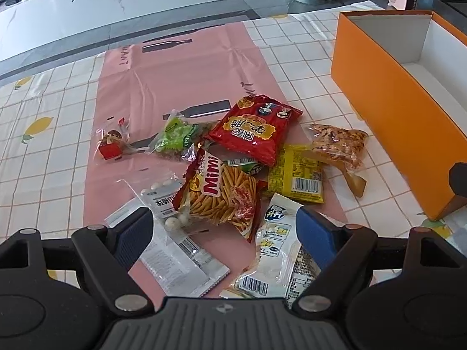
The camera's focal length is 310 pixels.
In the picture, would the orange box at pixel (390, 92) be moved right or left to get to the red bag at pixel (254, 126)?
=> Left.
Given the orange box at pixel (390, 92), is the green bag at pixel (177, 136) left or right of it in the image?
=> Left.
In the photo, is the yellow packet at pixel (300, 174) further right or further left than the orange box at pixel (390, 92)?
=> Left.
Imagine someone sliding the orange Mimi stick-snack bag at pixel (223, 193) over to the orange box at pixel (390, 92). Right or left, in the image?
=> Right.
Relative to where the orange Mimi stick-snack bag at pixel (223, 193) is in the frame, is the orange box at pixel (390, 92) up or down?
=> Up.
